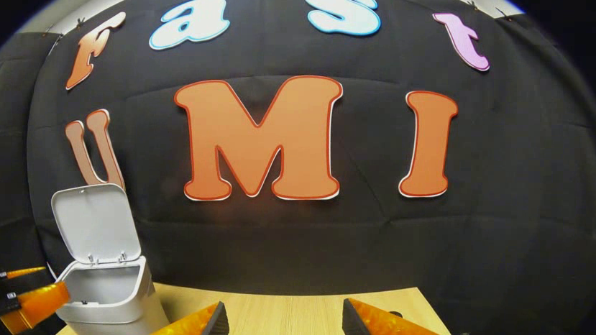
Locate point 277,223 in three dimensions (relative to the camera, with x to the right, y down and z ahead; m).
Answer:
(-0.048, 0.149, 0.524)

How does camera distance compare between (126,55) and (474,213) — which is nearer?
(126,55)

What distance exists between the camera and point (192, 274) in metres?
0.551

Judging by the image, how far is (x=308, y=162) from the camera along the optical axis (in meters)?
0.499

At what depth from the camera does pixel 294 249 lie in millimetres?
542

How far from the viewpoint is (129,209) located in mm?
356

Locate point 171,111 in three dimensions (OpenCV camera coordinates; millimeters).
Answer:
(-279, -158, 459)

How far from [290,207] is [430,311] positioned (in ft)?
1.830

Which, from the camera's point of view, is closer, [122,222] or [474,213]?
[122,222]

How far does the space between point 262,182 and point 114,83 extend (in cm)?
51.9

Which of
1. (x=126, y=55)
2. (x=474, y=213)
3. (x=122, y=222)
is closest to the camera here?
(x=122, y=222)

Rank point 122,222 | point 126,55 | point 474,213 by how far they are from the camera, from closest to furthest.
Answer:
point 122,222, point 126,55, point 474,213

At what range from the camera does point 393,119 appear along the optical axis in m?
0.498

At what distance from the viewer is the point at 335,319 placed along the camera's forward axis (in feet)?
1.598

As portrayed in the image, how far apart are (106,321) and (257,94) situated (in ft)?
1.865

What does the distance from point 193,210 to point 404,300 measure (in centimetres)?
68.1

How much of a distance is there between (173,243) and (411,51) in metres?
0.859

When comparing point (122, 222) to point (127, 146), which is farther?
point (127, 146)

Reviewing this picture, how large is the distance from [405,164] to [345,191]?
16.8 cm

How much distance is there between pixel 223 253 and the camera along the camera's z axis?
535 mm

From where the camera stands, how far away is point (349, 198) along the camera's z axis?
523 millimetres

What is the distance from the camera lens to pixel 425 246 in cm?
56.4

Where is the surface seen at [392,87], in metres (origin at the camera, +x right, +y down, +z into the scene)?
(0.222, -0.222, 0.488)
